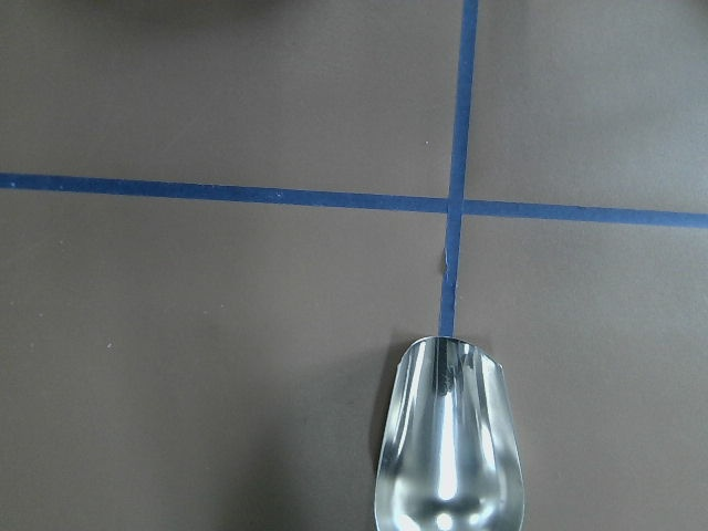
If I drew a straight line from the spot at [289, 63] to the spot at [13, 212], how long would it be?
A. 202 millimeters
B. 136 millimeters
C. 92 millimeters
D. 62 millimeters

A

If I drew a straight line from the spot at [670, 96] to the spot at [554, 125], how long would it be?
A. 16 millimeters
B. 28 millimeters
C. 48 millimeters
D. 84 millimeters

D

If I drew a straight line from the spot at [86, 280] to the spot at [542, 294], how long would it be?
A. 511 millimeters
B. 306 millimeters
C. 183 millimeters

B

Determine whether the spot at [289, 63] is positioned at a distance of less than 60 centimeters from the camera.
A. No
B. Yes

B

